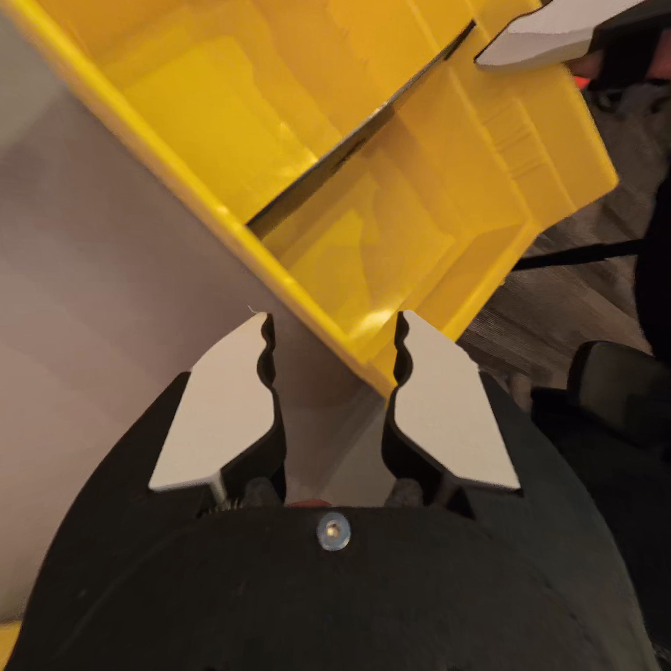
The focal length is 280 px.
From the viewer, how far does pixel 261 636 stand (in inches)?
1.52

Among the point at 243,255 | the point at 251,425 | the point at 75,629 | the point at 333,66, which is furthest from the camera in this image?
the point at 333,66

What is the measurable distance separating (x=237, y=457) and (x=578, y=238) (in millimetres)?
1914

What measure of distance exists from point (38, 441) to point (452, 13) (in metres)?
0.361

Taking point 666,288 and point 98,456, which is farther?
point 666,288

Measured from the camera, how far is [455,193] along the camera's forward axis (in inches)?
9.81

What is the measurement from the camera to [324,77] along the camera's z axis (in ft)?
0.701

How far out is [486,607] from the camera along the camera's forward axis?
0.041 meters

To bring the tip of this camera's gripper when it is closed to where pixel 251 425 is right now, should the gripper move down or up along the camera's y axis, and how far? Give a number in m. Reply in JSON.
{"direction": "down", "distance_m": 0.033}

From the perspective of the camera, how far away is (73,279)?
0.558 feet

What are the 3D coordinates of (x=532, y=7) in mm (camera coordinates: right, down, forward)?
(108, -180, 154)

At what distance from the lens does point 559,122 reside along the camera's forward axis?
178 mm

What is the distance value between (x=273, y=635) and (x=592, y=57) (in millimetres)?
275

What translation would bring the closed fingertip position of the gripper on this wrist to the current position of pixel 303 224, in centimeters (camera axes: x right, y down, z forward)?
(-2.4, -7.5, 7.2)

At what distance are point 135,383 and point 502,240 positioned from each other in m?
0.295

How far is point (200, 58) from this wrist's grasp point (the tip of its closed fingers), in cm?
20.0

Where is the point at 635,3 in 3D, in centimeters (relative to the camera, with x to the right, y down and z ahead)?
(13.6, -15.1, 12.8)

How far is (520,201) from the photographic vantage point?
22.4 centimetres

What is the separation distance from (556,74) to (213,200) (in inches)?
8.31

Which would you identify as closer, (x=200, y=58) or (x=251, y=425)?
(x=251, y=425)

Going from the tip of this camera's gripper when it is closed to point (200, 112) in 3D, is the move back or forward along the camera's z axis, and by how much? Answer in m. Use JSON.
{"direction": "forward", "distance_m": 0.045}

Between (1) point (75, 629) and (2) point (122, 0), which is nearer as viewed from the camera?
(1) point (75, 629)

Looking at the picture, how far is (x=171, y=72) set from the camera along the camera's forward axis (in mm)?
181

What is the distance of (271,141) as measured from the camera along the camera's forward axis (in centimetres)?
20.5

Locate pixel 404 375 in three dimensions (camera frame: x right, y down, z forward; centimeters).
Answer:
(2.4, 1.4, 9.7)

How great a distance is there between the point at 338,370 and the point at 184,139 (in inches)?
7.65

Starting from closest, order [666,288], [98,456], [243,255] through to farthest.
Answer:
1. [243,255]
2. [98,456]
3. [666,288]
